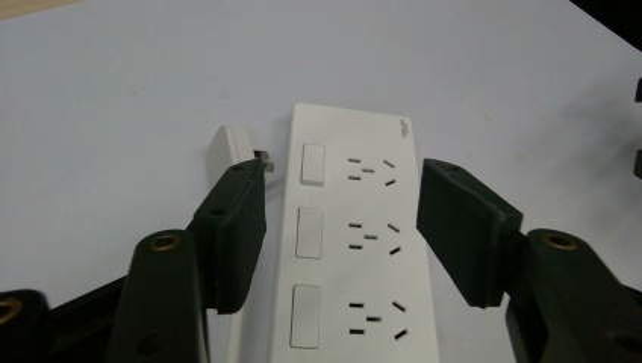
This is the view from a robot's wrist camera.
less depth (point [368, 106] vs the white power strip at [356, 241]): The white power strip at [356, 241].
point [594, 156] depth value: 28.4cm.
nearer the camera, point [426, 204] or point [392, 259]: Point [426, 204].
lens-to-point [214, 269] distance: 7.4cm.
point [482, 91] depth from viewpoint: 29.6cm.
